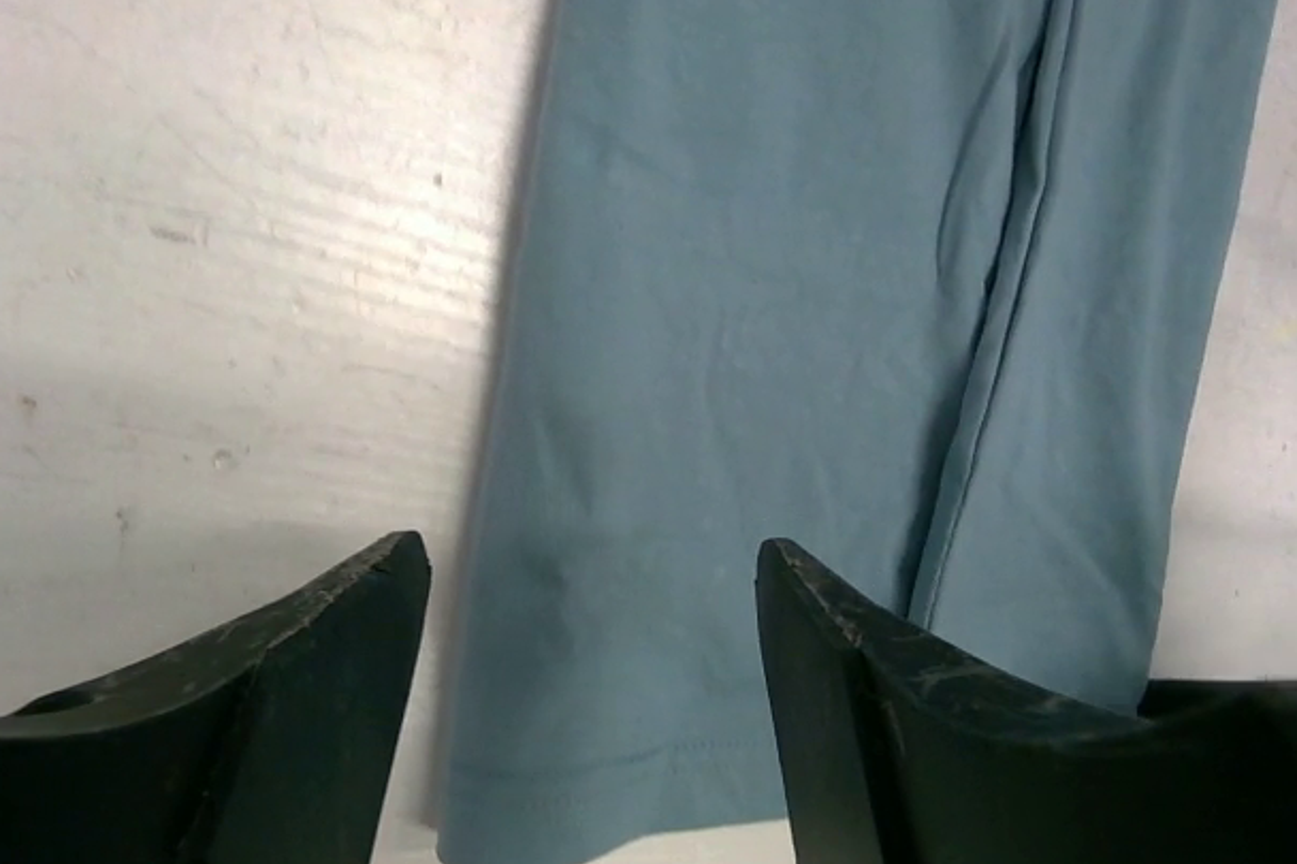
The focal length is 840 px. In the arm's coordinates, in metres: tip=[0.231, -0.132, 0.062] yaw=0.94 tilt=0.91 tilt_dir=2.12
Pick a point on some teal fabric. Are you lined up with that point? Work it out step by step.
Teal fabric: at (882, 205)
Going straight down, the gripper lands at: (505, 520)
Error right in the image ≈ 0.105 m
Error up in the image ≈ 0.080 m
Image right, in the arm's axes = (cos(yaw), sin(yaw)) = (cos(0.94), sin(0.94)) = (0.590, 0.808)
Image up, in the arm's axes = (-sin(yaw), cos(yaw)) = (-0.808, 0.590)
Move = error right × image right + error up × image up = 0.105 × (0.590, 0.808) + 0.080 × (-0.808, 0.590) = (-0.003, 0.132) m
New position = tip + move = (0.231, -0.132) + (-0.003, 0.132) = (0.228, 0.000) m
Distance to move = √((-0.003)² + 0.132²) = 0.132 m
Lined up (within 0.02 m)? 0.132 ≥ 0.02, so no
